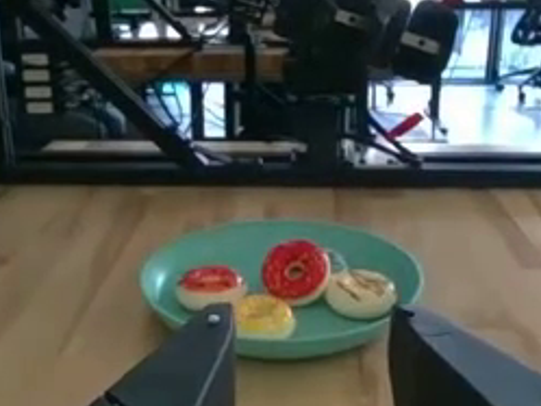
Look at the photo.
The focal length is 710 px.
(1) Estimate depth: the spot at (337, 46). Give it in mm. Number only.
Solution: 568
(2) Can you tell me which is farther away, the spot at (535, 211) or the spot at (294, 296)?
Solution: spot at (535, 211)
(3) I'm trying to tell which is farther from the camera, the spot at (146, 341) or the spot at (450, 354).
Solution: spot at (146, 341)
